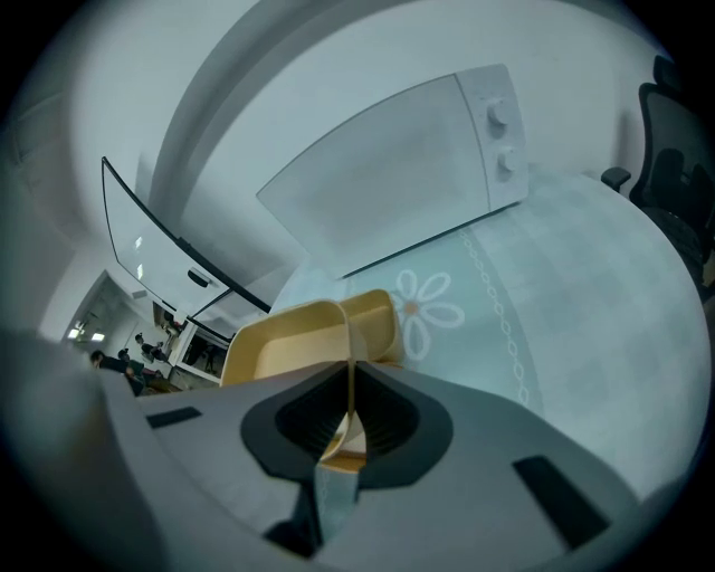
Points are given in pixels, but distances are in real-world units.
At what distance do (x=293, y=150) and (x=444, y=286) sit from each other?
0.66 metres

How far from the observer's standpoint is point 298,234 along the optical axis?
0.30 m

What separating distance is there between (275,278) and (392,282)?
99.6cm

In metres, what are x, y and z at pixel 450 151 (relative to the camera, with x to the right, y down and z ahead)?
(0.138, -0.193, 0.191)

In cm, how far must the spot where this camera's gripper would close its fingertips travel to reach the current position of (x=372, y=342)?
14.9

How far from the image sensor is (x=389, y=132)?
18.1 cm

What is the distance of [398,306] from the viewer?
27.6cm

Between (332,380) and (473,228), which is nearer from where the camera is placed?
(332,380)

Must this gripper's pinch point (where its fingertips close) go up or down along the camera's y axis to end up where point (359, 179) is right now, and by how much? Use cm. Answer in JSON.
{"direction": "up", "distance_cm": 21.0}

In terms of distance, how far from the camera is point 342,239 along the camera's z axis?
0.31 meters

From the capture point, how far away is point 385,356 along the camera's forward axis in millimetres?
186

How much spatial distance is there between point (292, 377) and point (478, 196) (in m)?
0.35

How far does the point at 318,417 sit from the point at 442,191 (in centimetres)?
31.8

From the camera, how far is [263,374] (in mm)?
174

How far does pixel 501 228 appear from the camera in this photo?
0.797 feet

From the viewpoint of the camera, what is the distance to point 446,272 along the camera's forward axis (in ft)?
0.86

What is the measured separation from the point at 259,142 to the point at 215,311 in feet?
6.82

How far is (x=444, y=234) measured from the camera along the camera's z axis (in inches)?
12.36

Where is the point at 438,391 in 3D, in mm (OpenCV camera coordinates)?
(39, 52, 68)

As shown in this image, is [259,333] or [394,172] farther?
[394,172]

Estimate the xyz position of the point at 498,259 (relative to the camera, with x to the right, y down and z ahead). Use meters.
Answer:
(0.223, -0.036, 0.218)

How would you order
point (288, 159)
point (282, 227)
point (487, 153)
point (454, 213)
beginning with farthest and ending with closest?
point (282, 227)
point (288, 159)
point (454, 213)
point (487, 153)

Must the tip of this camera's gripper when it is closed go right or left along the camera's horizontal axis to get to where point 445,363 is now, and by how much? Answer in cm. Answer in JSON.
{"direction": "right", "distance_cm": 11.7}

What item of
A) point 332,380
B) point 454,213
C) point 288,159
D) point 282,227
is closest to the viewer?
point 332,380

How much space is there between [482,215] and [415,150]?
0.18 metres

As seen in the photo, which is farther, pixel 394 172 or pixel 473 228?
pixel 473 228

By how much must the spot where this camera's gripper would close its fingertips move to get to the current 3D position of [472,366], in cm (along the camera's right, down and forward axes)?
(14.3, 4.6, 5.8)
